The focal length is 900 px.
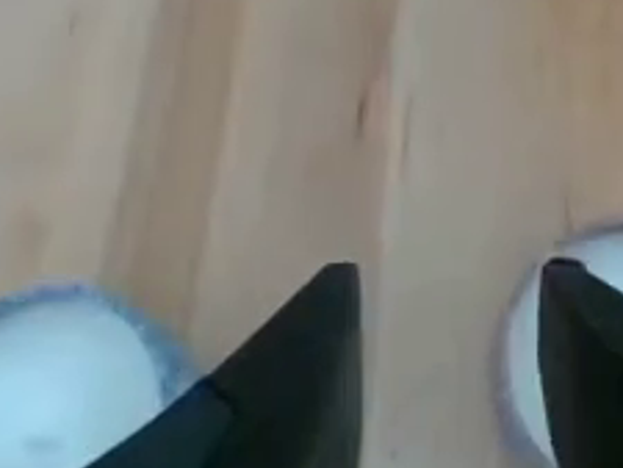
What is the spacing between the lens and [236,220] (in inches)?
9.11

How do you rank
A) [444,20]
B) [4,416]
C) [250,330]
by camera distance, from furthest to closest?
1. [444,20]
2. [250,330]
3. [4,416]

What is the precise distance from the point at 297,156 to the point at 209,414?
0.552 feet

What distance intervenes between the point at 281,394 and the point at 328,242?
150mm

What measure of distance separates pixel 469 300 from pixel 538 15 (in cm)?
8.5

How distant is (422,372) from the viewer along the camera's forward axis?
0.205 meters

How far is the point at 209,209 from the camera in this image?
0.235 m

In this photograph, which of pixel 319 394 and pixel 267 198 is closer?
pixel 319 394

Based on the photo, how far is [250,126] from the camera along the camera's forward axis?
243 millimetres

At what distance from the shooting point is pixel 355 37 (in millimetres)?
249

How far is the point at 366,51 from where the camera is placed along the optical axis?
0.246m

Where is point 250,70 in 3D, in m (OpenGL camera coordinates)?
(-0.016, 0.045, -0.251)

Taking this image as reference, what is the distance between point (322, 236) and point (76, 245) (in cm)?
6.4

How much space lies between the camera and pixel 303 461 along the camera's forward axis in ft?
0.214

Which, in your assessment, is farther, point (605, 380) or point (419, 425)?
point (419, 425)

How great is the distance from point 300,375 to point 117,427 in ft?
0.371

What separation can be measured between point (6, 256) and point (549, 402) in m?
0.175

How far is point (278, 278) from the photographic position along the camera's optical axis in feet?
0.729

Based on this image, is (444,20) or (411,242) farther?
(444,20)

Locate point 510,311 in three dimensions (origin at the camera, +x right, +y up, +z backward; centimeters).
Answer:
(4.6, -1.8, -20.7)

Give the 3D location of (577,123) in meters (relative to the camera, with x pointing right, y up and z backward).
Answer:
(0.068, 0.028, -0.223)

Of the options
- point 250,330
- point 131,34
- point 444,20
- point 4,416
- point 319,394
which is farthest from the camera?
point 131,34

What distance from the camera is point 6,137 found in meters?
0.257
